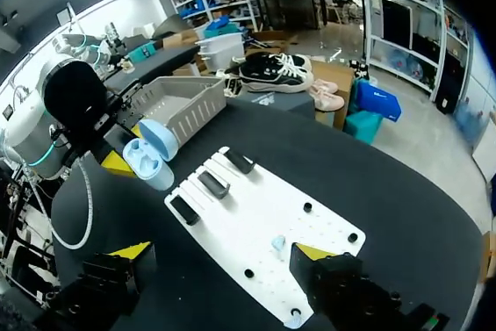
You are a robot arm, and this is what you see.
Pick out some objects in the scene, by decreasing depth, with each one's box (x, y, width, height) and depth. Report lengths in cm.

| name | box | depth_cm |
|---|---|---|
| cardboard box | [163, 29, 36, 20] | 179.1 |
| blue box | [127, 42, 29, 21] | 162.1 |
| white plastic bin | [198, 42, 46, 30] | 144.9 |
| white plastic bin | [196, 33, 47, 21] | 135.6 |
| cardboard box | [312, 60, 42, 71] | 82.6 |
| pink shoe | [313, 78, 25, 16] | 72.1 |
| pink shoe | [309, 86, 36, 26] | 67.0 |
| black sneaker | [239, 57, 74, 36] | 63.5 |
| gray plastic basket | [132, 76, 94, 71] | 54.3 |
| white perforated board | [165, 148, 200, 180] | 24.8 |

